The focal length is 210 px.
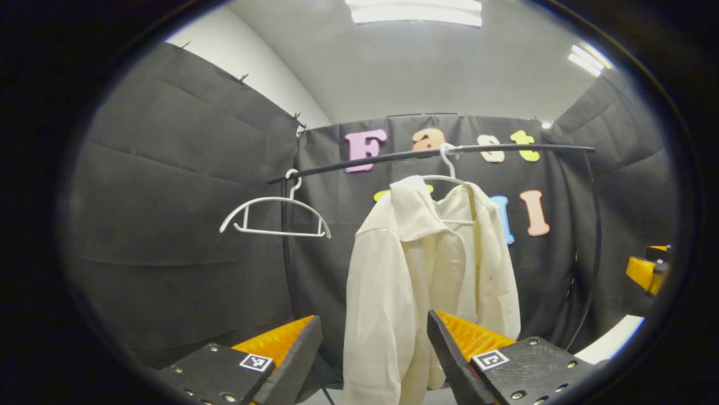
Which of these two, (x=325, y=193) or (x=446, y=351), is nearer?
(x=446, y=351)

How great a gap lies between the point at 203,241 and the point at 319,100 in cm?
268.1

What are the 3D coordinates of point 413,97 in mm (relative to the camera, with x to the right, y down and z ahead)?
(704, -1635, 2378)

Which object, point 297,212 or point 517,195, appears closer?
point 517,195

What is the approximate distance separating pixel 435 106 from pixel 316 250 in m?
2.624

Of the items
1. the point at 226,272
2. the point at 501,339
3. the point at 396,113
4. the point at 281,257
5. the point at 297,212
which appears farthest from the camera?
the point at 396,113

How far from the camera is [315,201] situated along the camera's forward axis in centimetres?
122.4

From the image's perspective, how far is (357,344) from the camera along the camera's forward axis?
230 millimetres

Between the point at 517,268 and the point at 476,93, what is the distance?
8.101 feet

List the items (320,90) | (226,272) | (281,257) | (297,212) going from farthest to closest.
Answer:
(320,90) → (297,212) → (281,257) → (226,272)

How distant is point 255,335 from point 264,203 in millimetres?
813

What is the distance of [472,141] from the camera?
1080 millimetres

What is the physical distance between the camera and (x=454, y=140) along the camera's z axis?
112.8 cm

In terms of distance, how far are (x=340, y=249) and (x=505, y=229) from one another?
0.873 meters

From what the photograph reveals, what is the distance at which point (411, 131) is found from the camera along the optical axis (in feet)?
4.139

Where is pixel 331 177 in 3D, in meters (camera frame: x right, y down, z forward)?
(-0.175, -0.178, 1.263)

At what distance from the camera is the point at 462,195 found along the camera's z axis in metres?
0.435

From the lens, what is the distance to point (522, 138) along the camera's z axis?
93.8 cm

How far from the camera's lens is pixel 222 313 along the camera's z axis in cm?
62.5

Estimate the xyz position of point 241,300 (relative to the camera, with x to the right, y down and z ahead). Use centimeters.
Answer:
(-56.6, 50.6, 74.1)

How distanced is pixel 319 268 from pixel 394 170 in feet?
2.530

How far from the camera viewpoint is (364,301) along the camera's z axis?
0.850 feet

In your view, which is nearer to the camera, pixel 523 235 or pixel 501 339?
pixel 501 339
